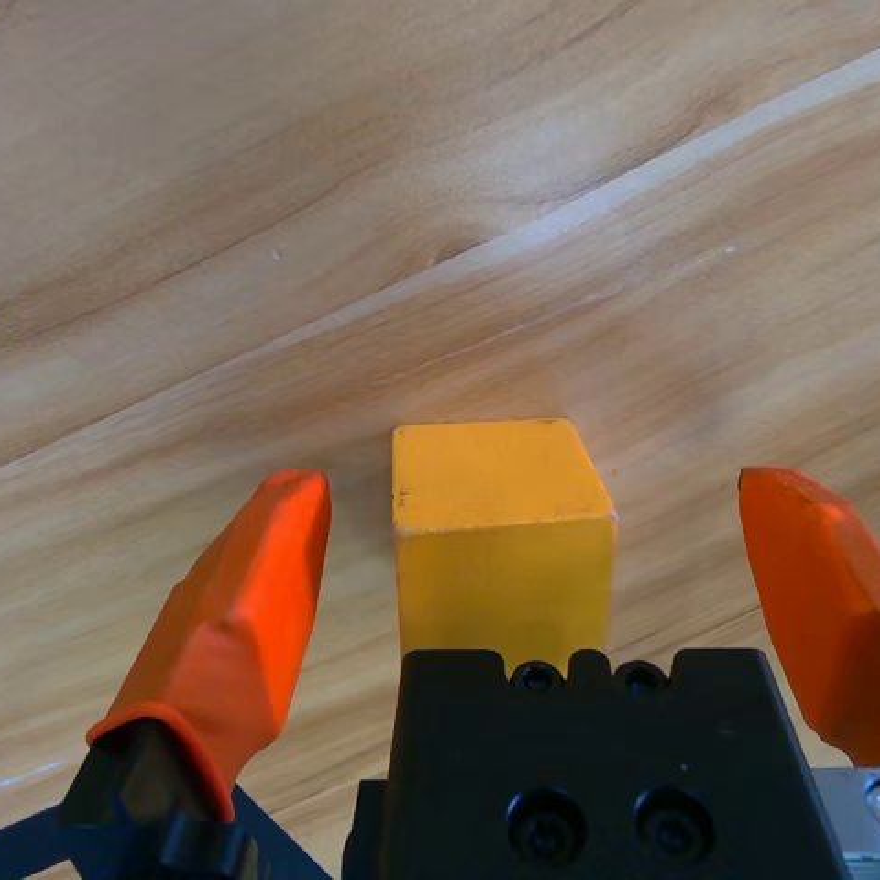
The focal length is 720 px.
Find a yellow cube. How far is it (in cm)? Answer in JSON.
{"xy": [501, 503], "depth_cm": 12.5}
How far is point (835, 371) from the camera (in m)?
0.16
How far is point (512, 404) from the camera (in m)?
0.15
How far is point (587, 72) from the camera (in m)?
0.13
